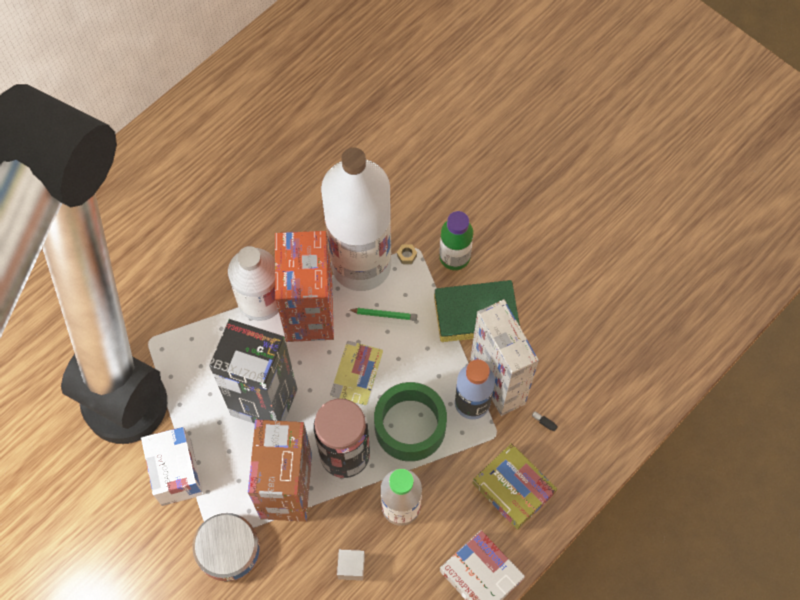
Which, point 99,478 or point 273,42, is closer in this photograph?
point 99,478

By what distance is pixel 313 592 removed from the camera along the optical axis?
1591 mm

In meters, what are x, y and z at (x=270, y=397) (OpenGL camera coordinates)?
(-0.164, -0.123, -1.538)

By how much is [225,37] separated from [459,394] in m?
0.709

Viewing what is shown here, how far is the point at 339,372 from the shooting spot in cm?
170.8

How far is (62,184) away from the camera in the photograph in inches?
44.78

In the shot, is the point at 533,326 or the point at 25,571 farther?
the point at 533,326

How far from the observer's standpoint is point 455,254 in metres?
1.719

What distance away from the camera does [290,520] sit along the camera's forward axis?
1.623 meters

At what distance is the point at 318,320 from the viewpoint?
1656 mm

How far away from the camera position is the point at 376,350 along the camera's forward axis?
172.0cm

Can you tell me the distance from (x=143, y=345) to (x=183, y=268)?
0.129 meters

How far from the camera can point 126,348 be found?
1.508 m

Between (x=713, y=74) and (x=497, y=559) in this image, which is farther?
(x=713, y=74)

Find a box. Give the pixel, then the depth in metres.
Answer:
(254, 373), 1.489 metres

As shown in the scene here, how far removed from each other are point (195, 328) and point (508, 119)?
575 mm

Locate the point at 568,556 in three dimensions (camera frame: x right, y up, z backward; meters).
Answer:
(0.317, -0.482, -2.284)

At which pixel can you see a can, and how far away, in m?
(226, 547), 1.578 m

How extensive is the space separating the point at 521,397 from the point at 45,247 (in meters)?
0.675
